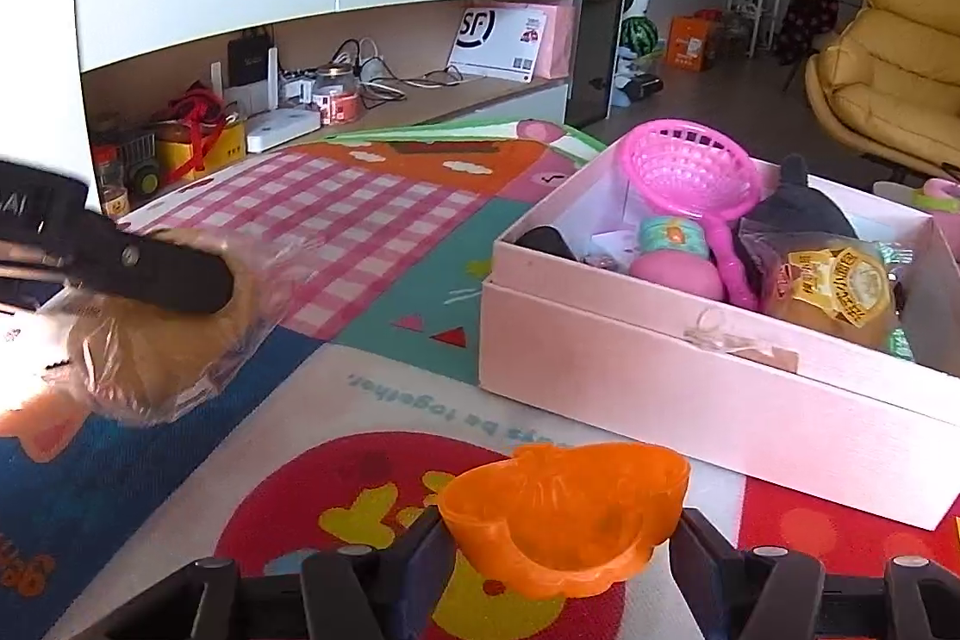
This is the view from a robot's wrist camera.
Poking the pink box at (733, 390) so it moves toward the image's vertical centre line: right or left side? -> Right
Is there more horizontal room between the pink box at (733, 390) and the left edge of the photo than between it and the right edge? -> Yes
